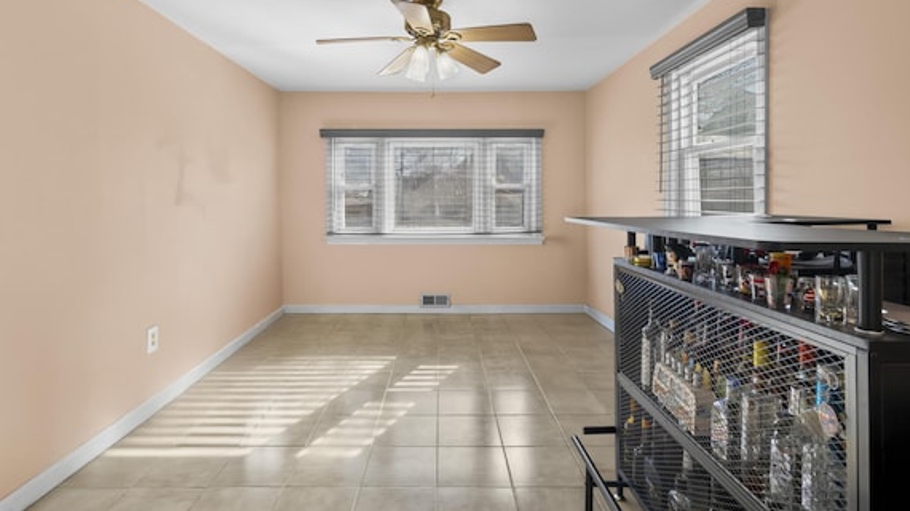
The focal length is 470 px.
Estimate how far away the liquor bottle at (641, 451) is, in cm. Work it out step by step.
Opposite edges: (649, 420), (642, 477)
True span: about 22.4 cm
Span in pixels = sqrt((649 - 642)^2 + (477 - 420)^2) = 57 px
Distance from the camera = focal length * true span / span in pixels = 470 * 22.4 / 57 = 184.7 cm
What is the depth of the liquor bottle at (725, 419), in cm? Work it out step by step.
Opposite edges: (726, 375), (724, 461)
True span: about 23.1 cm
Span in pixels = sqrt((726 - 724)^2 + (461 - 375)^2) = 86 px
Distance from the camera = focal length * true span / span in pixels = 470 * 23.1 / 86 = 126.2 cm
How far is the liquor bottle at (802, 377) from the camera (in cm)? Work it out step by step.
Opposite edges: (807, 343), (797, 415)
True span: about 16.2 cm
Span in pixels = sqrt((807 - 797)^2 + (415 - 343)^2) = 73 px
Distance from the camera = focal length * true span / span in pixels = 470 * 16.2 / 73 = 104.3 cm
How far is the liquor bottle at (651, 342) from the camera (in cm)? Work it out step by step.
Opposite edges: (652, 306), (645, 389)
True span: about 30.3 cm
Span in pixels = sqrt((652 - 645)^2 + (389 - 306)^2) = 83 px
Distance from the camera = focal length * true span / span in pixels = 470 * 30.3 / 83 = 171.6 cm
